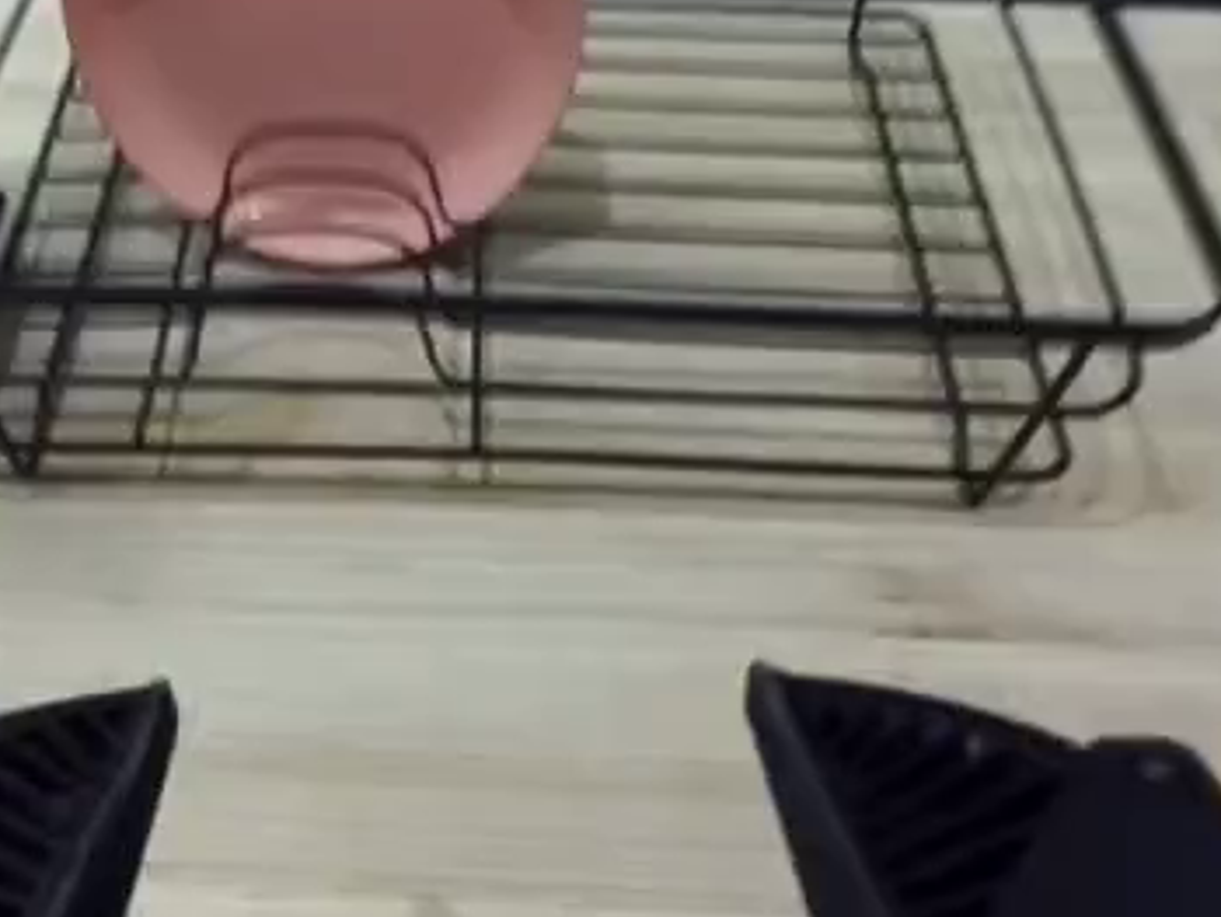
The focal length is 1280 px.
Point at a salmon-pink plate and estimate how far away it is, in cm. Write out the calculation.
Location: (333, 102)
Endpoints: (102, 118), (556, 118)
Size in the image = 556 - 102 = 454 px
Actual size ≈ 16.0 cm
Distance = focal length × actual size / size in the image = 1280 × 16.0 / 454 = 45.1 cm
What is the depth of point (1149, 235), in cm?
50.6
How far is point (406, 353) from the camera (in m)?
0.463
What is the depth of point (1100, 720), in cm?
37.9
